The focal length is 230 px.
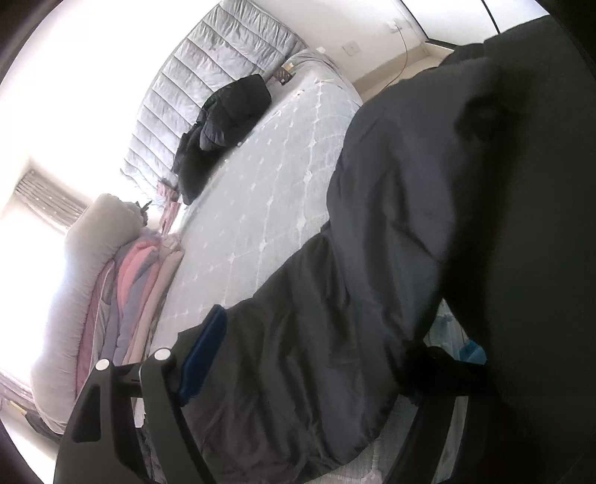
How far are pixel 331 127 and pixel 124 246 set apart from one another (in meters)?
0.65

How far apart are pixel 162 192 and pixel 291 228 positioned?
1799 millimetres

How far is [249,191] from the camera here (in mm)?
420

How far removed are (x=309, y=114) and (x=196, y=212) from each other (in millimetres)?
506

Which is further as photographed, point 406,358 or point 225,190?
point 225,190

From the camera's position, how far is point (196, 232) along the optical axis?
0.60 metres

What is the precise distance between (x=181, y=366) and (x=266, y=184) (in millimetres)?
348

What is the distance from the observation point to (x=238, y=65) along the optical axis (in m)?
0.93

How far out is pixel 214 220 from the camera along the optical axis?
1.651 ft

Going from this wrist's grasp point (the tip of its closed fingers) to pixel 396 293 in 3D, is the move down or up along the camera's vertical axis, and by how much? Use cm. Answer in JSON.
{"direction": "up", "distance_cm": 2.2}

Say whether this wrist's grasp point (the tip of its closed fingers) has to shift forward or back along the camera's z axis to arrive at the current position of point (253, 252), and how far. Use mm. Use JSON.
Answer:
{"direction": "forward", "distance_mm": 166}

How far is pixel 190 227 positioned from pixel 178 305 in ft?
1.11

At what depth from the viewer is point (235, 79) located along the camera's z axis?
3.283 ft

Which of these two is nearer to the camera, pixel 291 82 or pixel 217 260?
pixel 217 260

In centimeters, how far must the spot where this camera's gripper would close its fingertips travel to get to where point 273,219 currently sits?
18.6

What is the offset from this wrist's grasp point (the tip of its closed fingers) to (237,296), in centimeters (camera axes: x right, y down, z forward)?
(-7.7, 2.3, 14.5)

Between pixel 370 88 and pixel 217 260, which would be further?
pixel 370 88

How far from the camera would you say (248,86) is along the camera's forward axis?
0.67m

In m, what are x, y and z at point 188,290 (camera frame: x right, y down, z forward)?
(-0.232, 0.089, 0.436)

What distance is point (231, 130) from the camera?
0.72m

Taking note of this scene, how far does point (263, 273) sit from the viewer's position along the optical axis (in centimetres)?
25.7

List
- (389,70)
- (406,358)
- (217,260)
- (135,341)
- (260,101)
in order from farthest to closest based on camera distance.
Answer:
(389,70)
(260,101)
(135,341)
(217,260)
(406,358)

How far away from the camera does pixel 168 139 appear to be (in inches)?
52.29

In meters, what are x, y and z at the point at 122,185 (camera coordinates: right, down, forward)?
(-1.732, -0.619, 1.701)

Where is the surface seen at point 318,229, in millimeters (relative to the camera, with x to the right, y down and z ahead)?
(19, -18, 220)

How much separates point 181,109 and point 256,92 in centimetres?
83.8

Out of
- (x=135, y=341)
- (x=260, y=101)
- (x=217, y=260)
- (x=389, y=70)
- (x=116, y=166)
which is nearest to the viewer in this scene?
(x=217, y=260)
